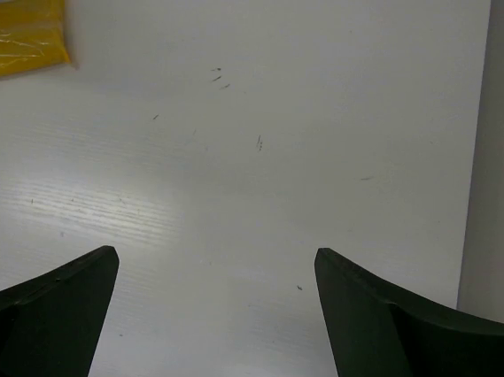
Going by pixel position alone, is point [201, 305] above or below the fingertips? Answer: Point [201, 305] appears below the fingertips in the 2D image.
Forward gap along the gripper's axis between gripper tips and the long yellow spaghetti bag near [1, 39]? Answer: Still 29.1cm.
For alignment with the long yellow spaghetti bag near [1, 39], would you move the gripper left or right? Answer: From what I can see, left.
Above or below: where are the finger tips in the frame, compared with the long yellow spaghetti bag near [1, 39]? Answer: In the frame, the finger tips are below the long yellow spaghetti bag near [1, 39].
